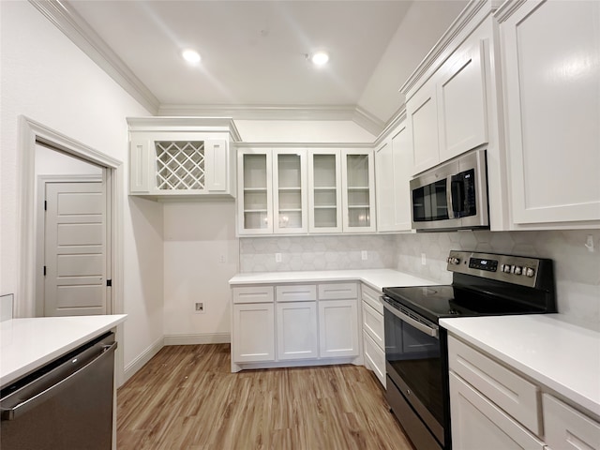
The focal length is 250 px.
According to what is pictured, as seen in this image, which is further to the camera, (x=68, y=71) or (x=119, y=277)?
(x=119, y=277)

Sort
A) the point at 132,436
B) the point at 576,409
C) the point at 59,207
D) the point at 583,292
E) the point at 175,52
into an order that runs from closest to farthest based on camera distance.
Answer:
the point at 576,409 < the point at 583,292 < the point at 132,436 < the point at 175,52 < the point at 59,207

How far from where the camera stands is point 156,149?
2609mm

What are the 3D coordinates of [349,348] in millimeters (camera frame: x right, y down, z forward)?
(505, 1266, 2559)

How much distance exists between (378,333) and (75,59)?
3209 millimetres

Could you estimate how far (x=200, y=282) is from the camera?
314 centimetres

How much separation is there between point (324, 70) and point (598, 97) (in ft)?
7.00

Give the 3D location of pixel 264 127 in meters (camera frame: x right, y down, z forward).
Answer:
(-0.45, -1.25, 3.19)

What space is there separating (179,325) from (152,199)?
159 centimetres

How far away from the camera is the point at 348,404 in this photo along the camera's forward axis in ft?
6.49

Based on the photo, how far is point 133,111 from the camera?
259 centimetres

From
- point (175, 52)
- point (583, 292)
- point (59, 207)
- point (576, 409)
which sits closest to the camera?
point (576, 409)

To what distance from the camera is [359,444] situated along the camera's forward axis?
1.60 m

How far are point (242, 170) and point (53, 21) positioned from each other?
1720 millimetres

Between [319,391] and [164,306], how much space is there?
2.14m

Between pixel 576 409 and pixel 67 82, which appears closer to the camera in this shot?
pixel 576 409

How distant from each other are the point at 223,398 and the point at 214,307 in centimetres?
122

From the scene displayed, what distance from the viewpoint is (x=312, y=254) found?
3.13 metres

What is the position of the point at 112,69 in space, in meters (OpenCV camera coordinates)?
(-1.69, -1.40, 2.26)

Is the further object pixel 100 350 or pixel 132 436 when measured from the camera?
pixel 132 436

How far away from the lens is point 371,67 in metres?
2.43

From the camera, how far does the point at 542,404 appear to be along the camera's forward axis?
0.77m

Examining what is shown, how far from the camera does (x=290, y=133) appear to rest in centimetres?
321
